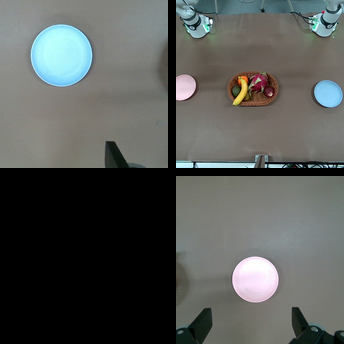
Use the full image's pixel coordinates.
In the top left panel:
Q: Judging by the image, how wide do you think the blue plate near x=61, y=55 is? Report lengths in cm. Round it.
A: Close to 20 centimetres.
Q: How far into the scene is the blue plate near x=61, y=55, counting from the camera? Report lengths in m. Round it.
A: It's 0.62 metres away.
